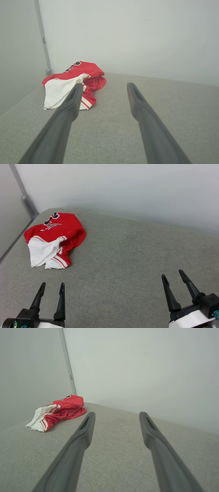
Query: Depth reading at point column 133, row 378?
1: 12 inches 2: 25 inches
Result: 2: 25 inches
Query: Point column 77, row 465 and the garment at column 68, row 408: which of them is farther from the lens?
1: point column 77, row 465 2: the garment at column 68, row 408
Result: 2: the garment at column 68, row 408
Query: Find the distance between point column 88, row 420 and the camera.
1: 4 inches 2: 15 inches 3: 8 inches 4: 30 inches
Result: 1: 4 inches
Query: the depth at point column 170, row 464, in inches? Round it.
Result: 2 inches.
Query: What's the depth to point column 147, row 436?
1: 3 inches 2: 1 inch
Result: 1: 3 inches
